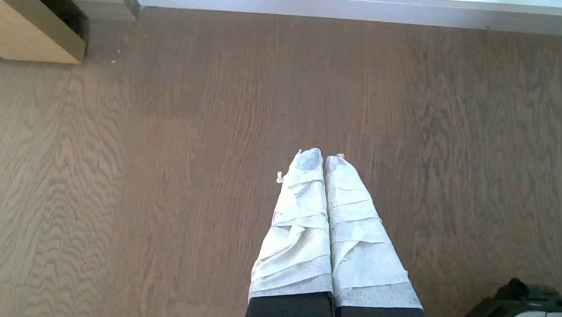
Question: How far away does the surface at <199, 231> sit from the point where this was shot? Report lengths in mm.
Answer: It's 664 mm away.

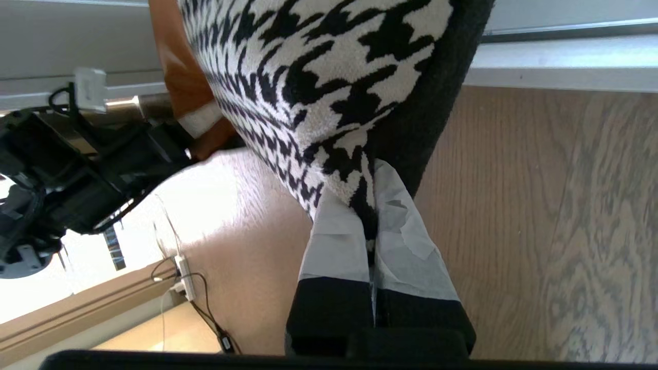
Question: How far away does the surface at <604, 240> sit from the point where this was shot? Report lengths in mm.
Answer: It's 278 mm away.

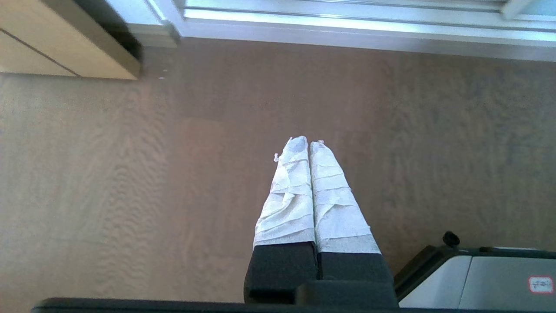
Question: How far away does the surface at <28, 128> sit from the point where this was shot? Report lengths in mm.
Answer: It's 717 mm away.

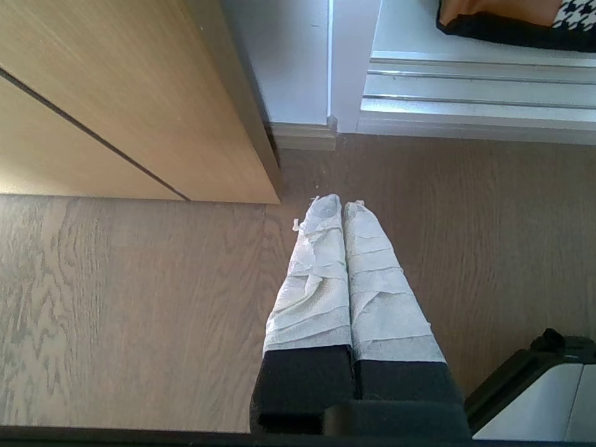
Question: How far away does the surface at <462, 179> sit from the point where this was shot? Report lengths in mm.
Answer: It's 675 mm away.

